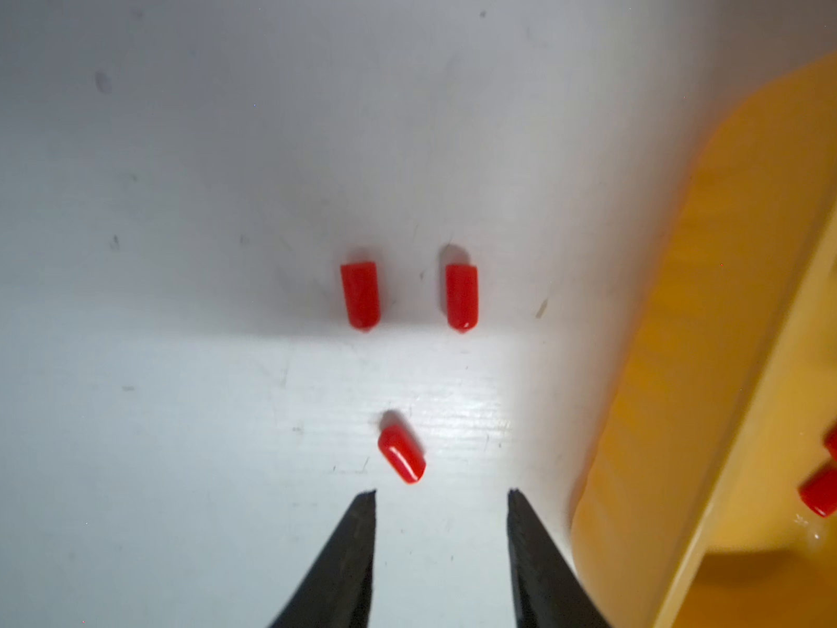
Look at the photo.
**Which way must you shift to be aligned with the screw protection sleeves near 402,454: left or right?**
That's left.

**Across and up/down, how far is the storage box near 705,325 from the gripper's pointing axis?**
Aligning the claw with the storage box near 705,325 in the end effector's frame takes 8.1cm to the right and 3.4cm up.

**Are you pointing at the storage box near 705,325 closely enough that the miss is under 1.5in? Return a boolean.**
False

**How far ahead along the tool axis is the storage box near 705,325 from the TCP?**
That'd be 3.2cm.

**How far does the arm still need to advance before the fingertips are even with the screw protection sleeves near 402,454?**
It's 4.0cm.

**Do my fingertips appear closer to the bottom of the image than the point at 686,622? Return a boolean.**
False.

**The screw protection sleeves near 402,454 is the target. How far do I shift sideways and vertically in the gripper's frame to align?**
The gripper should go 1.6cm to the left and 2.6cm down.

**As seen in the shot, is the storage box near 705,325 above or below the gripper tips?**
The storage box near 705,325 appears above the gripper tips in the shot.

